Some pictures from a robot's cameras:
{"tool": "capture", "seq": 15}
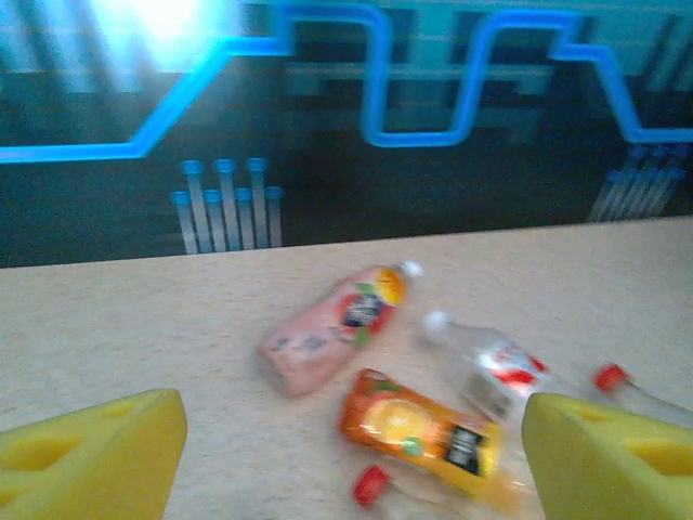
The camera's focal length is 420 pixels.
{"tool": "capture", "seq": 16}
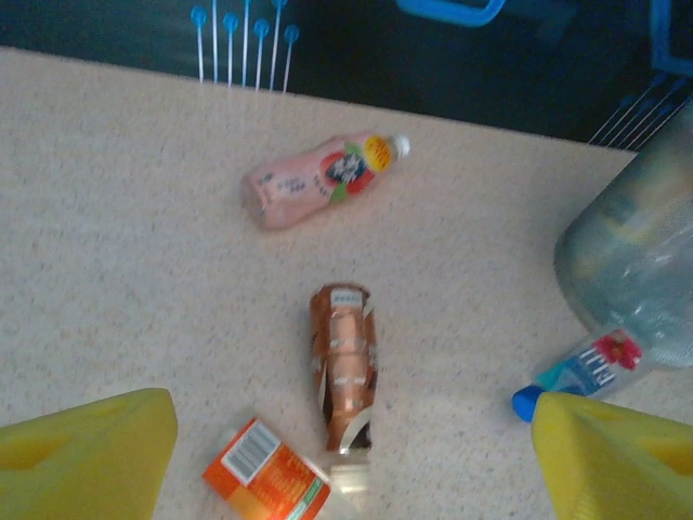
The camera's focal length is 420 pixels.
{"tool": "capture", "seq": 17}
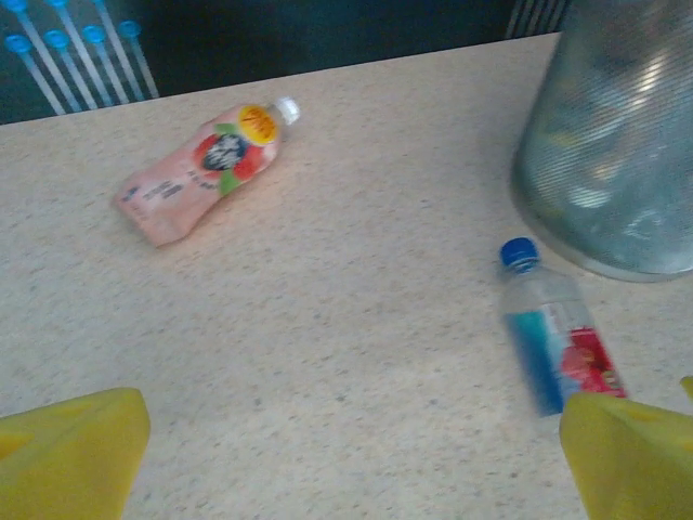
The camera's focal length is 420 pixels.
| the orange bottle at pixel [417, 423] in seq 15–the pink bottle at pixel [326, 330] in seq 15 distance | 12.1 cm |
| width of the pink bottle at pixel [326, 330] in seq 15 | 6.7 cm |
